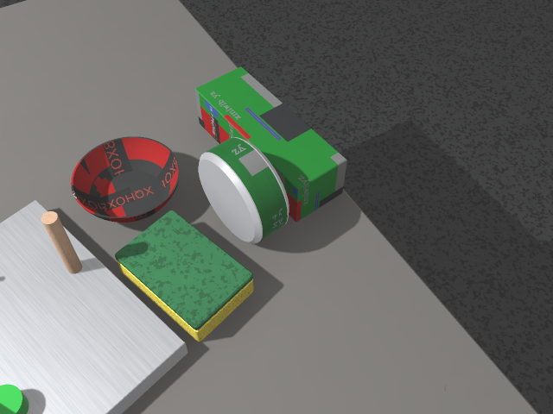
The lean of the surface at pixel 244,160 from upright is 82°.
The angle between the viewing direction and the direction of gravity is 37°.
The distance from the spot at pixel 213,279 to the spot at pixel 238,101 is 18.0 cm.
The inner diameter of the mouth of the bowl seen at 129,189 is 9.0 cm.
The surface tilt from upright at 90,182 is 35°.
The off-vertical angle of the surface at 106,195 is 90°.
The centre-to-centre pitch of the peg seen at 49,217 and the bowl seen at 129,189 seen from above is 9.1 cm.
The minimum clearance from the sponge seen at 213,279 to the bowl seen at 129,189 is 0.8 cm.
